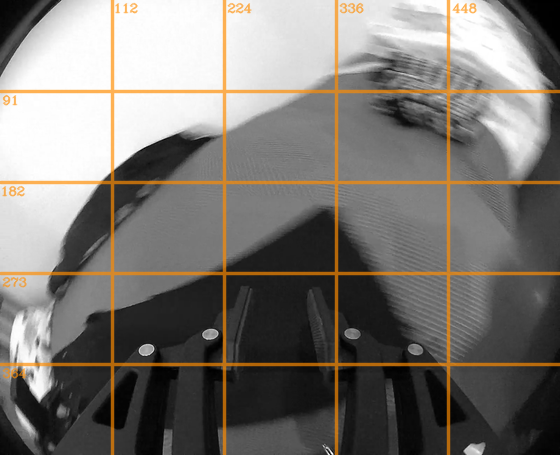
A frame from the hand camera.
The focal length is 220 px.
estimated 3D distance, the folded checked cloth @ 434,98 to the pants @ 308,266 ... 37.9 cm
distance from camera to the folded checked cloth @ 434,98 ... 25.3 cm
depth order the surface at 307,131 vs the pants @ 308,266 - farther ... the surface at 307,131
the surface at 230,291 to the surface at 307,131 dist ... 29.7 cm
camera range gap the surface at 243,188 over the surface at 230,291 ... 8.9 cm
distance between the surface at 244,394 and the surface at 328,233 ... 19.3 cm
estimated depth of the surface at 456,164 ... 24.0 cm
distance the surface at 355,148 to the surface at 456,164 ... 17.5 cm
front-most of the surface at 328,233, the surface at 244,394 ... the surface at 244,394
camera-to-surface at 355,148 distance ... 29.5 cm
